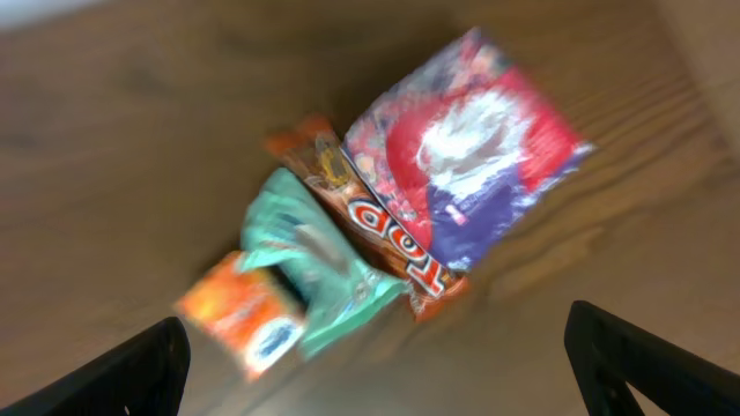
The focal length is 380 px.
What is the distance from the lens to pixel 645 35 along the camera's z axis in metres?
0.342

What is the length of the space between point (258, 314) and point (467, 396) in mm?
173

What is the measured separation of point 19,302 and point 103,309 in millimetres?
55

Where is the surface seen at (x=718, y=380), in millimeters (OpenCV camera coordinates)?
(54, 27, 57)

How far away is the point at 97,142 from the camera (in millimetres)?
273

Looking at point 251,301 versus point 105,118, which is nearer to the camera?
point 251,301

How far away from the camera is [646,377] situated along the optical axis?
0.222ft

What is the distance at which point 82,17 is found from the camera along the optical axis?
0.920 ft

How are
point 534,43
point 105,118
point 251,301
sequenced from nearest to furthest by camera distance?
point 251,301
point 105,118
point 534,43

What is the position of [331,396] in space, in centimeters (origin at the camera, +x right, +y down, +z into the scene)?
(-2.6, 14.1, 27.6)

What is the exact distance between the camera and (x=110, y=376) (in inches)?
2.70

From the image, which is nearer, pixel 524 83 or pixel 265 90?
pixel 524 83

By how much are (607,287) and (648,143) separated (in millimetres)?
134

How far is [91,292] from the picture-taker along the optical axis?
26.3 centimetres

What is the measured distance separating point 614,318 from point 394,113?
19.1 cm

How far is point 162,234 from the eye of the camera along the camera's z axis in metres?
0.273

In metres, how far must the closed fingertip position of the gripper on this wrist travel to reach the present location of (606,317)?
0.055

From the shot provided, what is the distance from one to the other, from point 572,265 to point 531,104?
142mm

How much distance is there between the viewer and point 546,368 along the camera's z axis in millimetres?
298

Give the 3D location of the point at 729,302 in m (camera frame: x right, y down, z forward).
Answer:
(0.315, 0.083, 0.324)

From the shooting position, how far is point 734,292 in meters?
0.325

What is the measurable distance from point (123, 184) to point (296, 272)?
14.7 cm

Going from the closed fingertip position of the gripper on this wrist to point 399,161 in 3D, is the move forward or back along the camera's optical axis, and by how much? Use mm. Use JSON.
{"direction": "forward", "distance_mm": 149}

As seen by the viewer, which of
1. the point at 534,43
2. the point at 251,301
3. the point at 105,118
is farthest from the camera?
the point at 534,43

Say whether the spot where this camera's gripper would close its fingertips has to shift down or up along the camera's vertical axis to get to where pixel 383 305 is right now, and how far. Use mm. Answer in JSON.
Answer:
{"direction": "down", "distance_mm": 35}

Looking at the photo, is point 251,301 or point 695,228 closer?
point 251,301

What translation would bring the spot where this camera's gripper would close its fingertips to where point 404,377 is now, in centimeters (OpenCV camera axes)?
(2.9, 9.5, 18.9)
